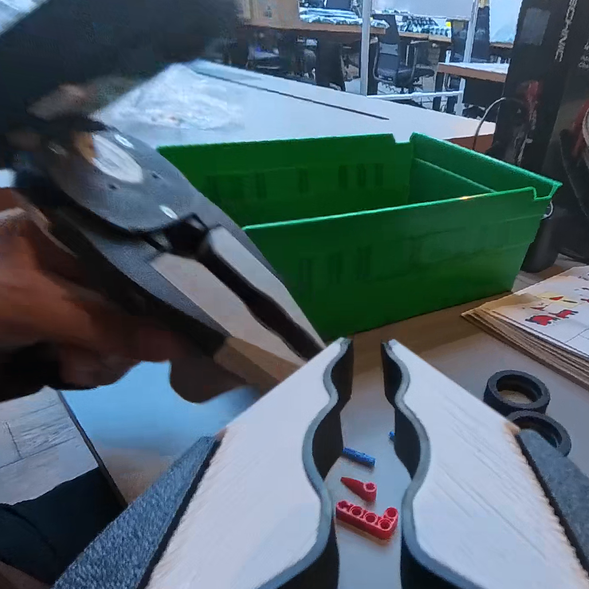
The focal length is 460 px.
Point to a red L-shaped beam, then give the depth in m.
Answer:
[368,518], 0.211 m

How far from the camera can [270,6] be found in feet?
9.991

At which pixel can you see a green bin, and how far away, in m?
(388,223), 0.328 m

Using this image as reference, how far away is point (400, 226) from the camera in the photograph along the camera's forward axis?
333 mm

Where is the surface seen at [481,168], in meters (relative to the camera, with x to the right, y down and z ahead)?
(0.188, -0.118, 0.461)

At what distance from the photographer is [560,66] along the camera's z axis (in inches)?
18.75

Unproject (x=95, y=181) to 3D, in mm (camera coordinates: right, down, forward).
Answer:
(-72, -39, 207)

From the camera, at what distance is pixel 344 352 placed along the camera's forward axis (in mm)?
125

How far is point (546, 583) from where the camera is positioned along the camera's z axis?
5.4 cm

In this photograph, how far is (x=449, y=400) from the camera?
0.100m

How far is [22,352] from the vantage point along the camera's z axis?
0.848 feet

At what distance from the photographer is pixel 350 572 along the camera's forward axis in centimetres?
19.2
